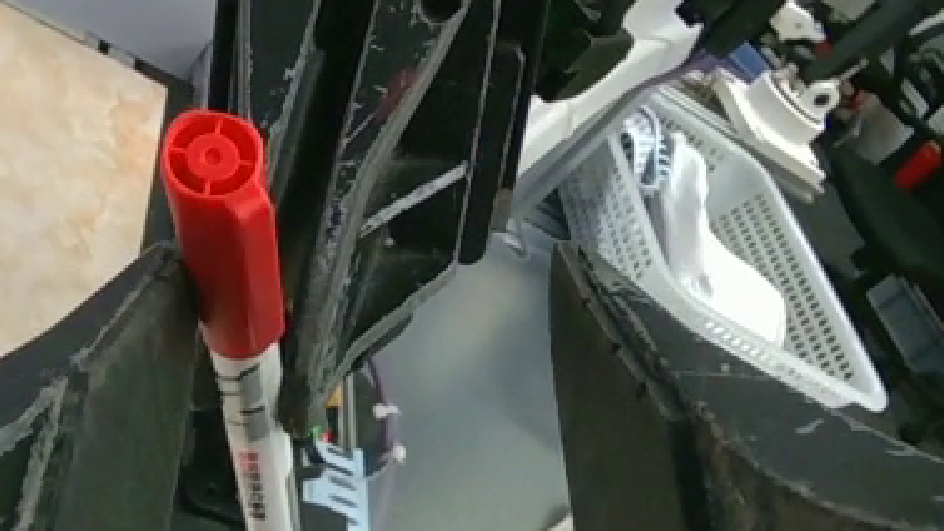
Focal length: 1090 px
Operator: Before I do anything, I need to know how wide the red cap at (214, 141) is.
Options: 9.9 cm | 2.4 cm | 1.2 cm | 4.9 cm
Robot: 1.2 cm
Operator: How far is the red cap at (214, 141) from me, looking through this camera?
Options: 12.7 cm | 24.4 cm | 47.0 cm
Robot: 12.7 cm
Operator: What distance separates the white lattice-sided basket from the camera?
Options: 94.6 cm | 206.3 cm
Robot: 94.6 cm
